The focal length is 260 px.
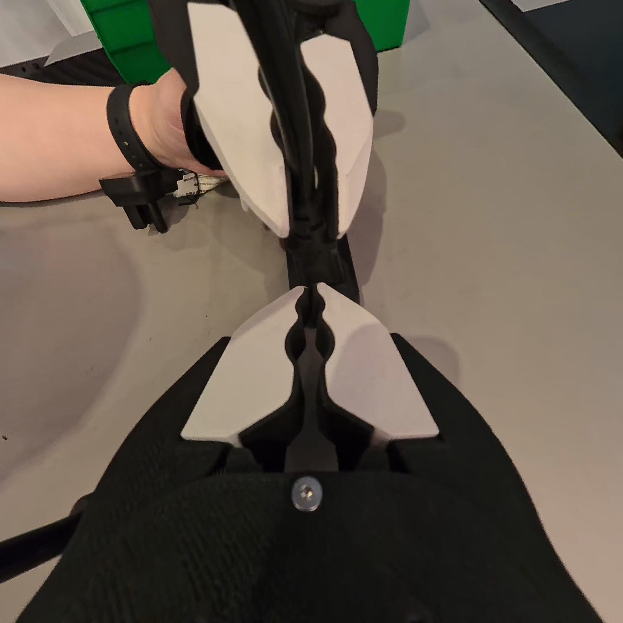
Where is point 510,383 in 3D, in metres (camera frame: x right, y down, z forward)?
(0.102, 0.037, 0.134)

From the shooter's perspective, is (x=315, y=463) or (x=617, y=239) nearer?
(x=315, y=463)

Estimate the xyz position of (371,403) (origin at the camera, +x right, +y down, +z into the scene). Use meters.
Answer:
(0.017, 0.026, 0.073)

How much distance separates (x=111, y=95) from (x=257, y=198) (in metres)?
0.199

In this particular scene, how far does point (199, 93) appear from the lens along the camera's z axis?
0.299 ft

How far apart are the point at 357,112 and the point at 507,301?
128 millimetres

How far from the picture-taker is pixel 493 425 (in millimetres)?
128

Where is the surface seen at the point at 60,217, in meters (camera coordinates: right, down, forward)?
(-0.234, -0.087, 0.244)

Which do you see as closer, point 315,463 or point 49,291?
point 315,463

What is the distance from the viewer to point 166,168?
0.210 meters

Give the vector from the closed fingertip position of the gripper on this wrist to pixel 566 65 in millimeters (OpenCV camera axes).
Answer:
(214, -199, 73)

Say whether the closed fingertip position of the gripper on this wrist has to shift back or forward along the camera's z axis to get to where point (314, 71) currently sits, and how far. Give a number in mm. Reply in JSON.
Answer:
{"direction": "back", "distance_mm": 39}

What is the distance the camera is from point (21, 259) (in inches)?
9.01

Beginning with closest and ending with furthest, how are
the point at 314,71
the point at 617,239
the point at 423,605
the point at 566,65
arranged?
the point at 423,605
the point at 314,71
the point at 617,239
the point at 566,65

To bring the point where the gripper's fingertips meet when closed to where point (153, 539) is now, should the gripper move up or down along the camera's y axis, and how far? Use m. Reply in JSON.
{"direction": "down", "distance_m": 0.045}

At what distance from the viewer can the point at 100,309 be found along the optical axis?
194mm

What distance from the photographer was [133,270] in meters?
0.204

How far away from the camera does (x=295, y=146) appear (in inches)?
3.19

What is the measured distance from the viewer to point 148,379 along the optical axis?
0.543 feet

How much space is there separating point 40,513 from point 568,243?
340mm

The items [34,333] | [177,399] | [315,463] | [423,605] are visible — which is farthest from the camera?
[34,333]

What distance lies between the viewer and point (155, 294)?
192 mm

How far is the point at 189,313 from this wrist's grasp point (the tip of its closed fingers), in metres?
0.091

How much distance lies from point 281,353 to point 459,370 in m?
0.104

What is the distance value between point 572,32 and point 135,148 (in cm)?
38.8

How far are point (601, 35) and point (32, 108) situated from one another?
1.545 ft
